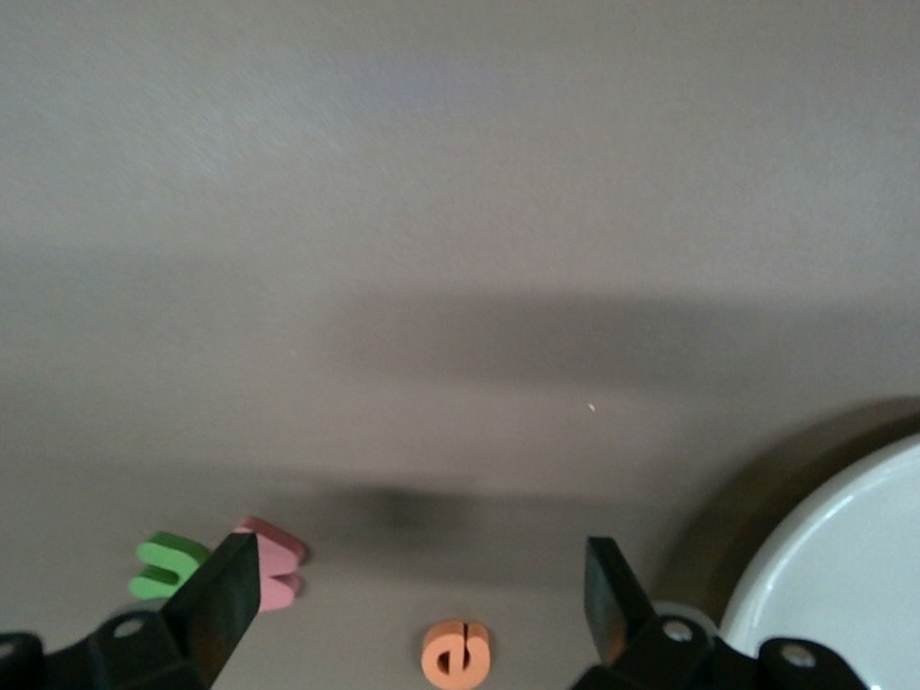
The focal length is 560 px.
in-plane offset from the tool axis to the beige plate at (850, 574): Right 5.9 inches / down 1.0 inches.
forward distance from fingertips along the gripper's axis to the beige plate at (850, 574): 1.2 inches.
